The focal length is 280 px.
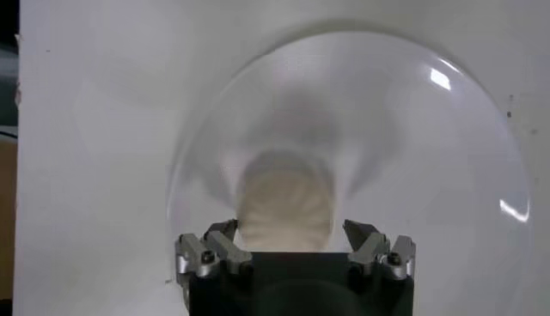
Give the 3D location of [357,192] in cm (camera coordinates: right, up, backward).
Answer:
(7.3, -3.1, -25.6)

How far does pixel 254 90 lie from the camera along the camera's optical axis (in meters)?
0.237

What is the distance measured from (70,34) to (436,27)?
326 mm

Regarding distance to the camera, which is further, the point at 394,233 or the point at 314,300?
the point at 394,233

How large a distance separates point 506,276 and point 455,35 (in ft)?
0.768

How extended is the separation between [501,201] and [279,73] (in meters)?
0.237

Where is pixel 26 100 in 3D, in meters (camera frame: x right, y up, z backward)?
(-0.211, 0.050, -0.234)

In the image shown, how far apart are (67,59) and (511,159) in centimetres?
40.1

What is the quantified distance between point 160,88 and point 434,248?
290 millimetres

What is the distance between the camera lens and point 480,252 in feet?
0.867

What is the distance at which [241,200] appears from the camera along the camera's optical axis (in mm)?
244

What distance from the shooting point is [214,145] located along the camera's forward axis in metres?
0.237

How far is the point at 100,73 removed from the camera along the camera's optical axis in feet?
0.781

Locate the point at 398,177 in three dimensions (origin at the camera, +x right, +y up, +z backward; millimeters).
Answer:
(111, -17, -259)

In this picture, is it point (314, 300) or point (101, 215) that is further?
point (101, 215)

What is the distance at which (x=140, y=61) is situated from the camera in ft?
0.789

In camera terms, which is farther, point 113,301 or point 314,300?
point 113,301

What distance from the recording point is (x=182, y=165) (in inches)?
9.18

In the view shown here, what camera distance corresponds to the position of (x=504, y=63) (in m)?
0.268

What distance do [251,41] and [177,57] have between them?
0.066 m

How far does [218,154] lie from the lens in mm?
239
